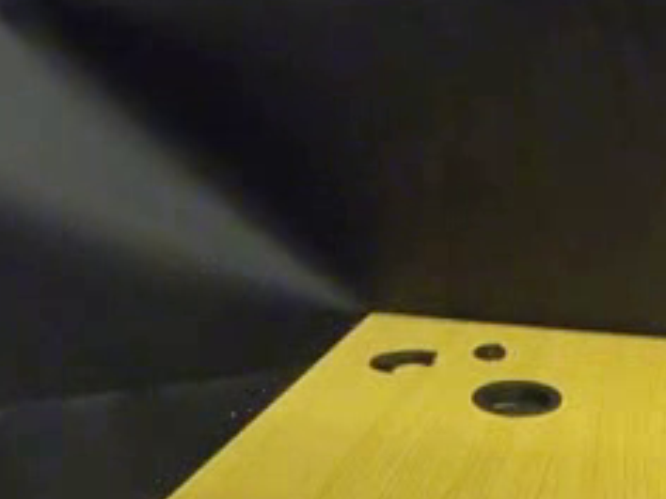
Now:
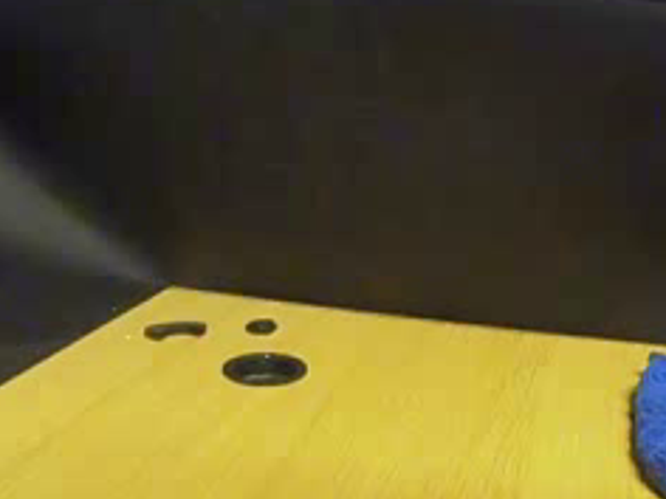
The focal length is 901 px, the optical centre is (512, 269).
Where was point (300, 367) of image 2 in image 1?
[552, 394]
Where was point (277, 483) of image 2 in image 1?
out of view
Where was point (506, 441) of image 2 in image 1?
out of view
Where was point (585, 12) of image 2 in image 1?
out of view
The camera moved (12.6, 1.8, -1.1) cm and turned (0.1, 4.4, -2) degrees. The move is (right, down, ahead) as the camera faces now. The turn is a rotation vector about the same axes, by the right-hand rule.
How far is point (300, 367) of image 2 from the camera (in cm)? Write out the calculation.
In image 1: (552, 394)
Lens distortion: too large to triangulate
Depth ≈ 59.9 cm
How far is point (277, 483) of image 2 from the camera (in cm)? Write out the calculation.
In image 1: out of view, so can't triangulate
Depth ≈ 44.3 cm
